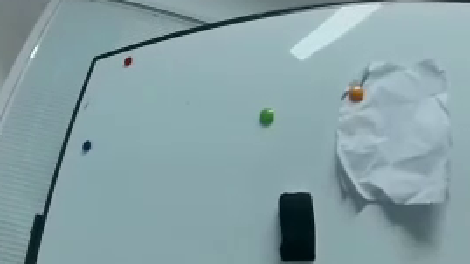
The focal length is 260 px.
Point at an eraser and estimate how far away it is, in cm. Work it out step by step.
Pixel: (297, 224)
Edge pixels: (297, 193), (297, 261)
Span in pixels = 261 - 193 = 68 px
Physical span: about 10.9 cm
Distance from the camera = focal length * physical span / span in pixels = 260 * 10.9 / 68 = 41.7 cm
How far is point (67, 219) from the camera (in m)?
0.656
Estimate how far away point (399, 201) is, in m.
0.361
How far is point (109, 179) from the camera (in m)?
0.643
